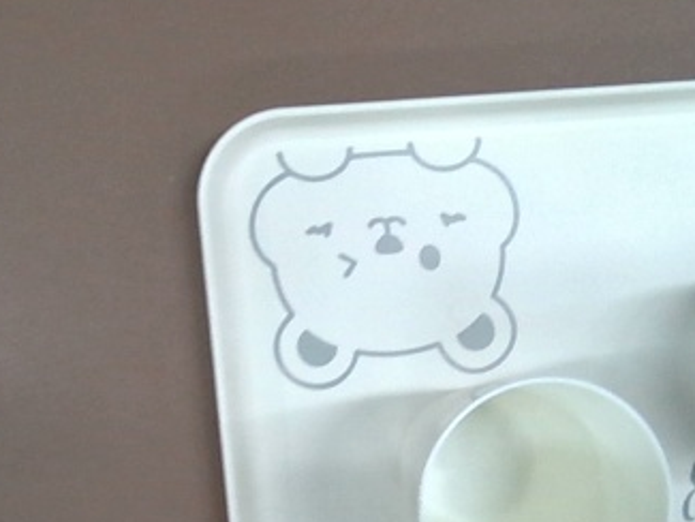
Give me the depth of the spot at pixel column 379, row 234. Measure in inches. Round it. Looks like 13 in.
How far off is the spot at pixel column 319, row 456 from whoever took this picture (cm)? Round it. Its depth is about 31 cm.
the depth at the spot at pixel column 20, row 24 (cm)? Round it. Depth: 31 cm.
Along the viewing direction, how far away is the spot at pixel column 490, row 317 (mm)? That's 323 mm.
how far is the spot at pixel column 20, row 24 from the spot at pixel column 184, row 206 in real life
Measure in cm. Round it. Close to 9 cm.
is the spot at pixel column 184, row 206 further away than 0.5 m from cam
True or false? false
